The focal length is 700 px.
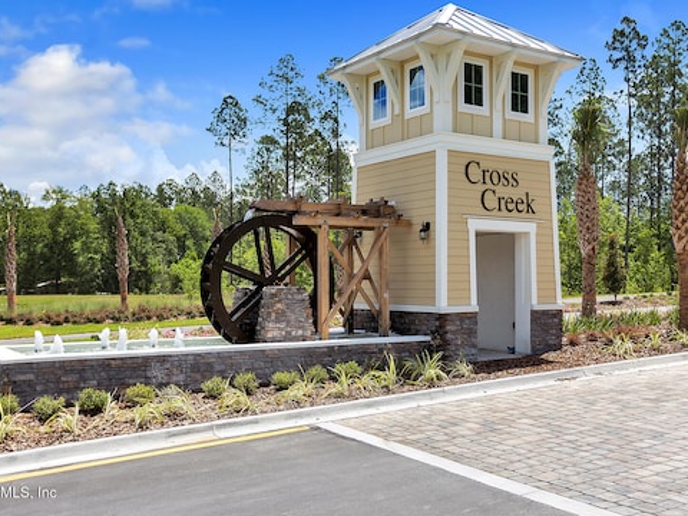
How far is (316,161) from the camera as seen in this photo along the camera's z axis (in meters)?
45.3

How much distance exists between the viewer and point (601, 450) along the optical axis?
25.9 ft

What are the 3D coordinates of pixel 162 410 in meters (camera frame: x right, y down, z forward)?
(-2.43, 2.05, 9.53)

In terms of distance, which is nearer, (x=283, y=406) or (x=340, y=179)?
(x=283, y=406)

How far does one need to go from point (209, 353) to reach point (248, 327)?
2.21 m

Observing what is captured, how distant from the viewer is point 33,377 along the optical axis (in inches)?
399

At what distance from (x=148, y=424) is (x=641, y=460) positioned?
6.01 metres

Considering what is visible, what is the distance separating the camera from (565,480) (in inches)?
268

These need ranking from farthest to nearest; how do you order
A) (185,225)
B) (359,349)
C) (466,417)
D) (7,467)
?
(185,225) > (359,349) > (466,417) > (7,467)

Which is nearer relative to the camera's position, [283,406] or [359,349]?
[283,406]

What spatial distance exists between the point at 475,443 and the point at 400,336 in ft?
18.8

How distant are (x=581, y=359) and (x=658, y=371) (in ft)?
5.00

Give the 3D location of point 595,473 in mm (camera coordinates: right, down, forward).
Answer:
(2570, 2205, 7017)

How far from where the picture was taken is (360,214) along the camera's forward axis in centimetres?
1407

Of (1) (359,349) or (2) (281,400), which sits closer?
(2) (281,400)

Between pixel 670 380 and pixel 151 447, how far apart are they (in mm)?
9187

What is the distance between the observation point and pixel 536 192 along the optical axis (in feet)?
49.9

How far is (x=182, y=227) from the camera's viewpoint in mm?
78440

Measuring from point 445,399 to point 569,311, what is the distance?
60.3 feet

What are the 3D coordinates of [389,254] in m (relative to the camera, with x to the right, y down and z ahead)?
(0.96, -0.08, 14.75)

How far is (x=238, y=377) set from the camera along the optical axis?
36.7 feet

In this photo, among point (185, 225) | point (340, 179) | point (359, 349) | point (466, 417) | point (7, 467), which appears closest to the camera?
point (7, 467)

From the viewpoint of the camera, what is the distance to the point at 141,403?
33.1 ft
